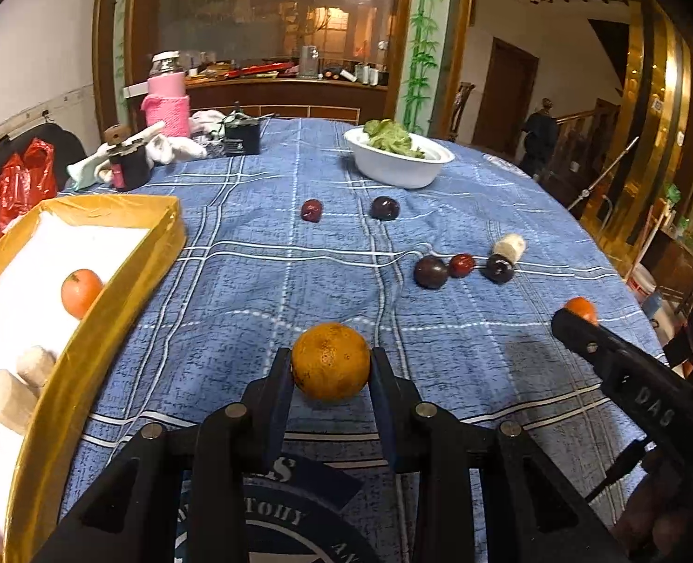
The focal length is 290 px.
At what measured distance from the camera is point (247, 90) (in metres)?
0.903

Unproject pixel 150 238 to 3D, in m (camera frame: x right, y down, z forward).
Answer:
(-0.133, -0.029, 0.160)

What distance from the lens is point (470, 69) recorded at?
10.837ft

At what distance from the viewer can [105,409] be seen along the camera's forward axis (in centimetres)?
10.4

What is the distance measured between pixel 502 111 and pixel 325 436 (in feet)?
17.317

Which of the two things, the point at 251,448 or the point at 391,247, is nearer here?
the point at 251,448

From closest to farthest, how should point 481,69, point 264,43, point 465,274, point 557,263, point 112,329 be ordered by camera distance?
point 112,329 < point 465,274 < point 557,263 < point 264,43 < point 481,69

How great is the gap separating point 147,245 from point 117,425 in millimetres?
117

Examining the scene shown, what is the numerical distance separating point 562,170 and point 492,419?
3428mm

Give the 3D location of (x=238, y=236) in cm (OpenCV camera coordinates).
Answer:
(-9.0, -3.8, 22.7)

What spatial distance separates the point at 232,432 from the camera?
0.065m

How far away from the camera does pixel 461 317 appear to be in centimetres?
19.6

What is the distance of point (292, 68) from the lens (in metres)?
0.981

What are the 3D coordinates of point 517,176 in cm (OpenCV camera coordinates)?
(36.6, -22.1, 50.1)

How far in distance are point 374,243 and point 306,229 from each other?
0.061 m

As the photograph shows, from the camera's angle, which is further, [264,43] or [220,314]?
[264,43]

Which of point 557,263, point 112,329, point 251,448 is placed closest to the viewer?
point 251,448

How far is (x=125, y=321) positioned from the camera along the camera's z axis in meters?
0.138

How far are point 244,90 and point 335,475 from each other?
1.224 meters

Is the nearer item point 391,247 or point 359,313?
point 359,313

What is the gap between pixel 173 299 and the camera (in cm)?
17.1

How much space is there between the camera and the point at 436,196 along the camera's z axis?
13.75 inches

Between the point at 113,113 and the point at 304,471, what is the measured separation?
1.813 m
